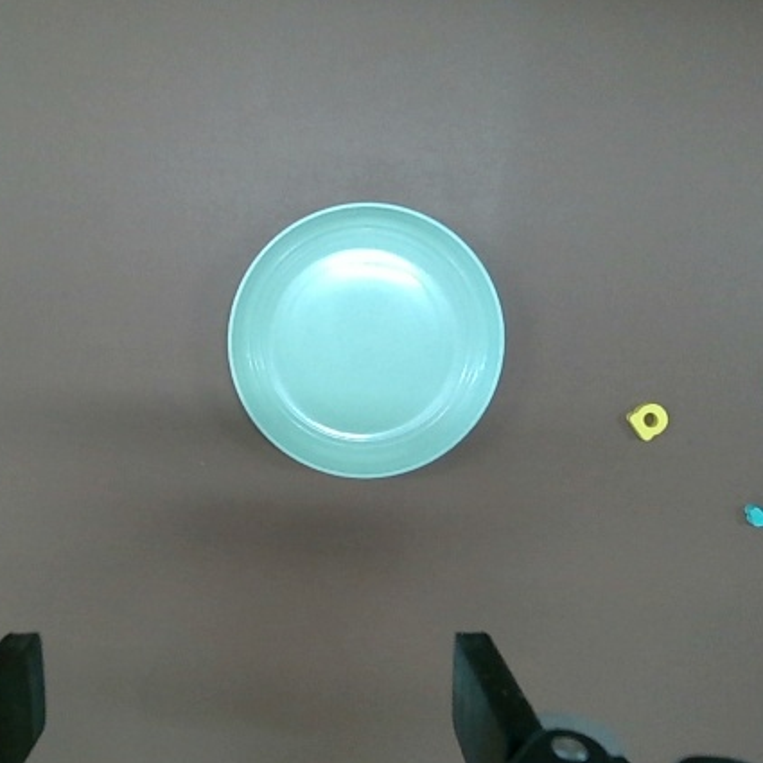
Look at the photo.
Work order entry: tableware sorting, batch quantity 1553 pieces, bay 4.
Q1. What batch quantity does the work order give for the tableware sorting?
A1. The work order gives a batch quantity of 1553 pieces.

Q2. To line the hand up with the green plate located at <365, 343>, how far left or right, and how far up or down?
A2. Right: 0.062 m, up: 0.061 m

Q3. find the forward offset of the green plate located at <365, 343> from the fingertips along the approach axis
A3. Approximately 0.359 m

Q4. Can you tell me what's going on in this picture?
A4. A round mint-green plate sits on a plain grey-brown surface, with a small yellow piece with a hole and a bit of something blue to its right, and dark gripper parts at the bottom edge.

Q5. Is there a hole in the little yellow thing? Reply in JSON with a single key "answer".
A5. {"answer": "yes"}

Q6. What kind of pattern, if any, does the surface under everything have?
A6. Plain, with no printed pattern

